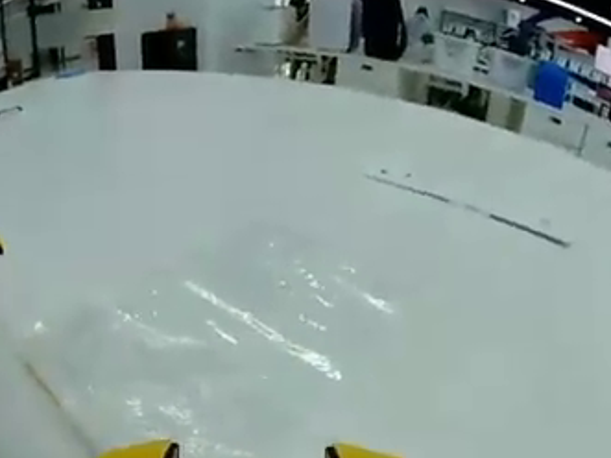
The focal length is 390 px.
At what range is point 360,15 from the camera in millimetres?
2291

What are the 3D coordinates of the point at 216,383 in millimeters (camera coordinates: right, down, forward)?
(-51, 91, 213)

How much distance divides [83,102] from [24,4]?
5.549m

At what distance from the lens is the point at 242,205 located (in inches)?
15.92

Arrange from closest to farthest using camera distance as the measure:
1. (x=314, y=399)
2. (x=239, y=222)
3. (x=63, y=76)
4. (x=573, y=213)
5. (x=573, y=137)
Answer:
(x=314, y=399)
(x=239, y=222)
(x=573, y=213)
(x=63, y=76)
(x=573, y=137)

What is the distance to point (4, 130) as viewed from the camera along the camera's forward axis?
663 millimetres

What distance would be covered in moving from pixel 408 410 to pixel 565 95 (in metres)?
2.535

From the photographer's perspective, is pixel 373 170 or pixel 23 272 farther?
pixel 373 170

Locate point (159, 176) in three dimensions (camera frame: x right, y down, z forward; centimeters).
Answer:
(-17.9, -6.7, 45.6)

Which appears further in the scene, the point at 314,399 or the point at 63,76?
the point at 63,76

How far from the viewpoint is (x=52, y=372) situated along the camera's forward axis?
0.640 feet

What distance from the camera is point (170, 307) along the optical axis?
26.3 cm

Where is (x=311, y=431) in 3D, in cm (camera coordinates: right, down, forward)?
(0.6, 10.9, 19.1)

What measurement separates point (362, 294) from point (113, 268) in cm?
20.4

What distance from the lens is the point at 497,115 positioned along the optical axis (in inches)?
148.85

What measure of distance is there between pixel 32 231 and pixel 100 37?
3.239 m

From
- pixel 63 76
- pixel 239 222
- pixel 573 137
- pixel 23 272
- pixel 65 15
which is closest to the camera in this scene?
pixel 23 272

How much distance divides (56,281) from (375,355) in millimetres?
255

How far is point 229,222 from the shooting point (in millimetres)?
373

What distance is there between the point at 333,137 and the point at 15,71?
19.172ft

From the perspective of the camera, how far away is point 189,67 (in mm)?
2359

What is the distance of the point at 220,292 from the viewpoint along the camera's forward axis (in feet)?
0.932

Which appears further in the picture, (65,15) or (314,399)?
(65,15)
